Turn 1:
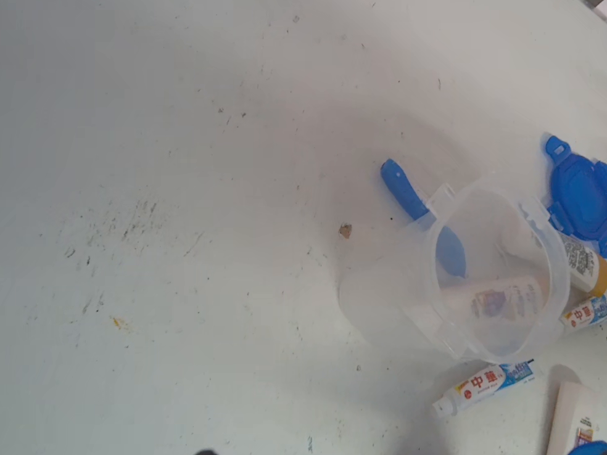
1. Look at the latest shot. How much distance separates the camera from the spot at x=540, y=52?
42.7 cm
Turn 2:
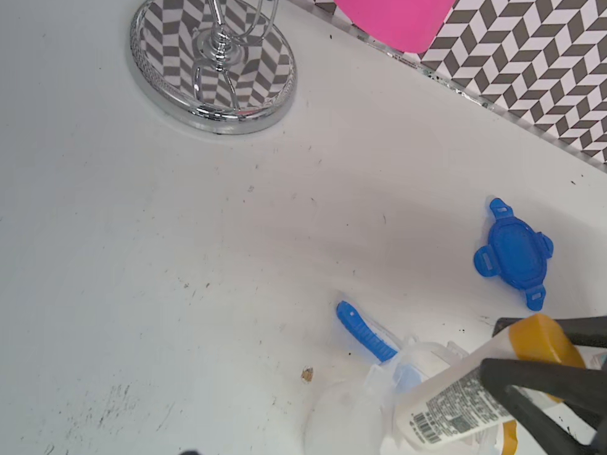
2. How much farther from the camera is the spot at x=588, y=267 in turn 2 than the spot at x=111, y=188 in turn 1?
21.4 cm
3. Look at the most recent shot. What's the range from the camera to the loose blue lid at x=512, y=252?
44.8 cm
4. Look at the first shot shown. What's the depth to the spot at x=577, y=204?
37.7 cm
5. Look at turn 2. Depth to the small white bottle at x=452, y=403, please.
21.2 cm
